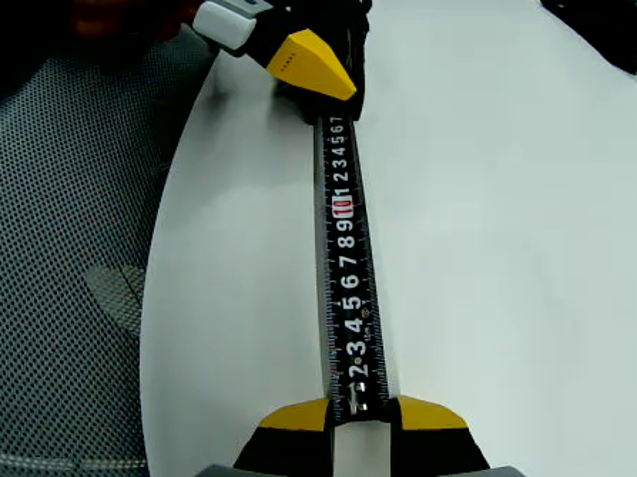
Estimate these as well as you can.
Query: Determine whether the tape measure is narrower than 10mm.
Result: No.
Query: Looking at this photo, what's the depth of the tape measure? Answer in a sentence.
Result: The tape measure is at a depth of 125mm.
